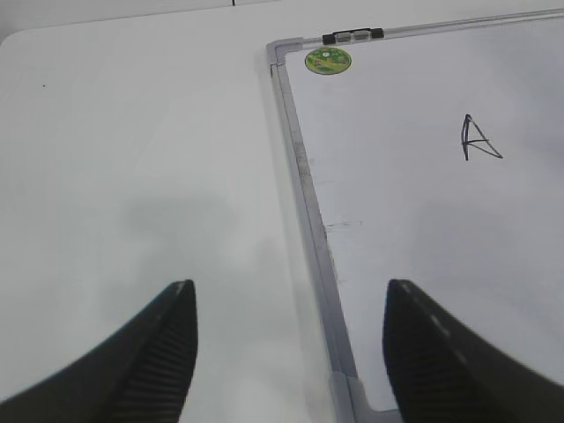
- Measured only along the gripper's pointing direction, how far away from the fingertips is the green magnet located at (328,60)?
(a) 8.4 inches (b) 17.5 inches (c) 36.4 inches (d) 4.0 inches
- (b) 17.5 inches
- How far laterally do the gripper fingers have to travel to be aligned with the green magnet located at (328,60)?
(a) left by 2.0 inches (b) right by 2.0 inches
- (b) right by 2.0 inches
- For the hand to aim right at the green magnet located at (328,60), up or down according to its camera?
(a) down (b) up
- (b) up
